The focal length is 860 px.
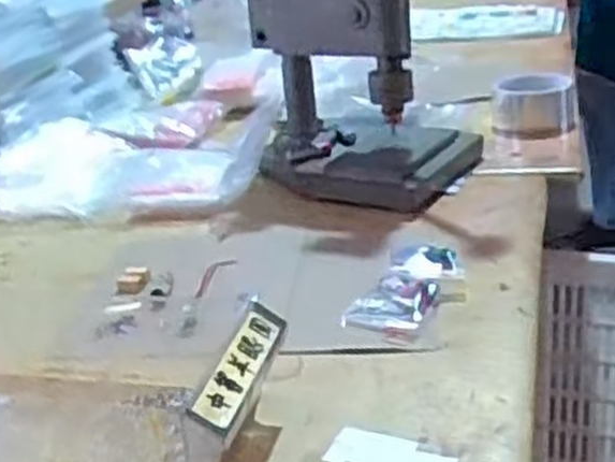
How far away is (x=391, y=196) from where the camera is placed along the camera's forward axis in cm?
82.8

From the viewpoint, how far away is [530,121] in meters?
1.108

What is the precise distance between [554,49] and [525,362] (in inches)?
41.48

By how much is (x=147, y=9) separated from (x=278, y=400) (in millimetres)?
1278

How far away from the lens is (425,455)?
19.10 inches

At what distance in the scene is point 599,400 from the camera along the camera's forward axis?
3.225 feet

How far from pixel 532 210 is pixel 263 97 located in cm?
53.6

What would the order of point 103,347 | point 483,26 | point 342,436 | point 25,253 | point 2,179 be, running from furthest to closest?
point 483,26, point 2,179, point 25,253, point 103,347, point 342,436

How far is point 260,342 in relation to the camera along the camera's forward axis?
0.508 meters

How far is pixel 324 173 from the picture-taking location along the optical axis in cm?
87.8

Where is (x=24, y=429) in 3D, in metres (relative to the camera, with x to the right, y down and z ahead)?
(-0.153, 0.107, 0.465)

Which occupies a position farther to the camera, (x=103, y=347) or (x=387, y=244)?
(x=387, y=244)

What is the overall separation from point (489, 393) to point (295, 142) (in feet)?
1.509

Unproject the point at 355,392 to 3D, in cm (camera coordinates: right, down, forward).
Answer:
(3.1, 10.2, 54.7)

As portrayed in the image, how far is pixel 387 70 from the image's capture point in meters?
0.870

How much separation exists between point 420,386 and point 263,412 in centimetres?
10.0

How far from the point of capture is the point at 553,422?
101.2 cm

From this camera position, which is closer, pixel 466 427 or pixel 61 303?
pixel 466 427

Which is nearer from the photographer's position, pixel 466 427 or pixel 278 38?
pixel 466 427

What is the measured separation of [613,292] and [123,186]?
537 millimetres

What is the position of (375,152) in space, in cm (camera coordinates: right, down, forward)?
(7.0, -8.2, 89.9)

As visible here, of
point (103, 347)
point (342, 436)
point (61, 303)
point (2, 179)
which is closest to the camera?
point (342, 436)

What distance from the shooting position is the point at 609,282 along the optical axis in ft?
3.042
